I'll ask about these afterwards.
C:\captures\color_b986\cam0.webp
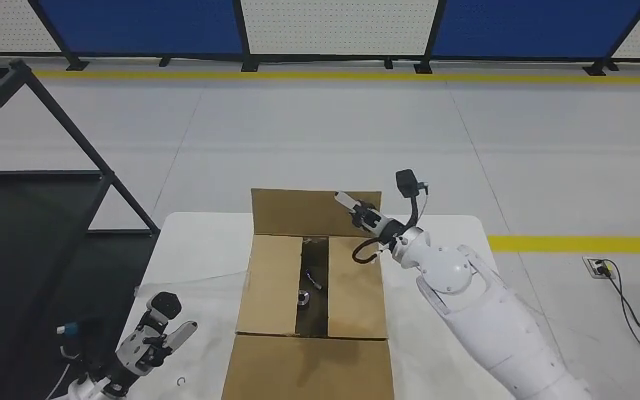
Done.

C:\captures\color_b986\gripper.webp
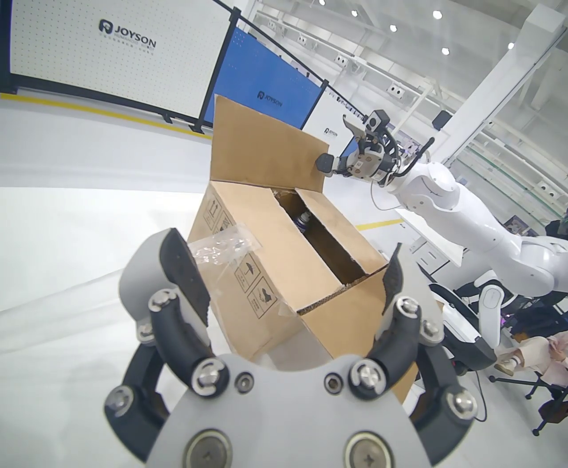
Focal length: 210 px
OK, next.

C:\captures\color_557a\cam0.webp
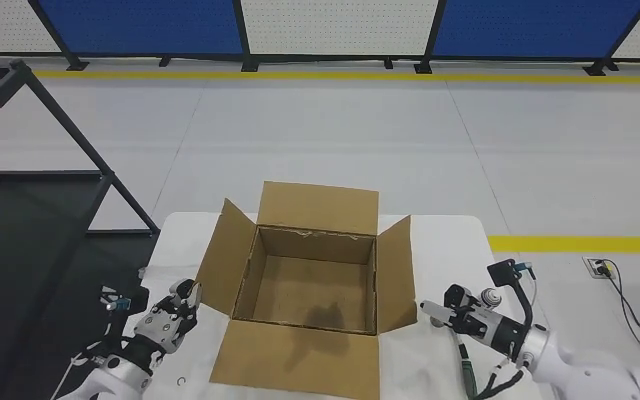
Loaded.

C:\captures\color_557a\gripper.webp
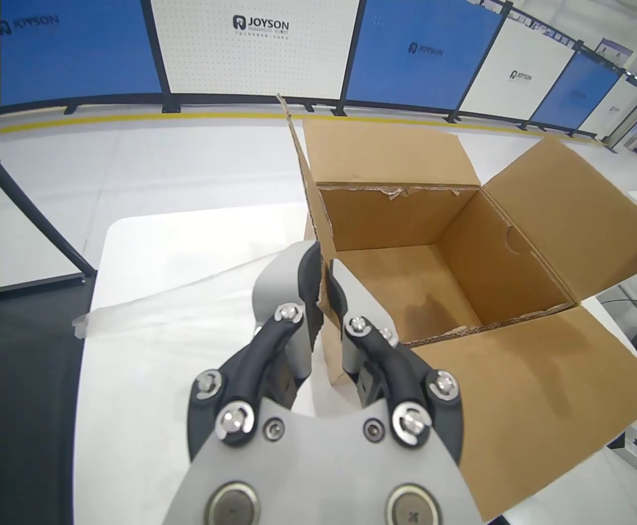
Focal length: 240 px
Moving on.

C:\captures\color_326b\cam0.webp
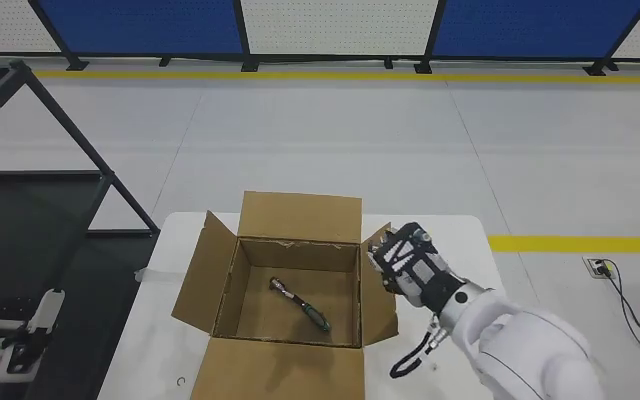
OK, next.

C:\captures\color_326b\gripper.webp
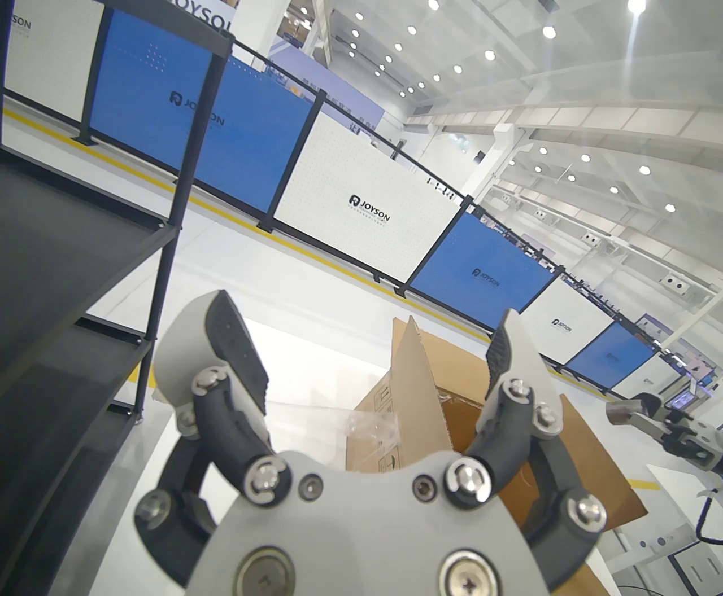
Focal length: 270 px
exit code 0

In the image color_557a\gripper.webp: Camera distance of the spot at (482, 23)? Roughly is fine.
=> 195 centimetres.
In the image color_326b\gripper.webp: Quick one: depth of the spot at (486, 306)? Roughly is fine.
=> 312 centimetres.
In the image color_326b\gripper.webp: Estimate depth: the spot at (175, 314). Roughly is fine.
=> 130 centimetres.
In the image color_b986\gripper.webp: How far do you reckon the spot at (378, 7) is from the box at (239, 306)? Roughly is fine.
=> 800 centimetres.
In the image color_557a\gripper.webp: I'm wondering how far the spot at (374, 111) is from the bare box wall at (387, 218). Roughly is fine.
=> 259 centimetres.
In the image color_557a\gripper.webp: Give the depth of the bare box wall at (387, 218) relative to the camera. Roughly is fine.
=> 36 centimetres.
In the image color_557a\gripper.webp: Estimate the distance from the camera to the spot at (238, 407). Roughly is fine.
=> 6 centimetres.
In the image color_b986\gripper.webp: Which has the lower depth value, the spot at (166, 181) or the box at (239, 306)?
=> The box at (239, 306).
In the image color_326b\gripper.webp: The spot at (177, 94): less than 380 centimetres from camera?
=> Yes.
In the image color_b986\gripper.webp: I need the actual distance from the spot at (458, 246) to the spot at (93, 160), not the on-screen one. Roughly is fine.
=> 283 centimetres.
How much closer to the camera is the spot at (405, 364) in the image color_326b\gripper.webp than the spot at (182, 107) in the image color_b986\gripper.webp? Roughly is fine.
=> 167 centimetres.
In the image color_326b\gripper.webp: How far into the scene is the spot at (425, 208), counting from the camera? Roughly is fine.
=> 245 centimetres.
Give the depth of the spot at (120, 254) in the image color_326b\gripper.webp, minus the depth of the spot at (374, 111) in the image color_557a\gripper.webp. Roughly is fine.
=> -202 centimetres.
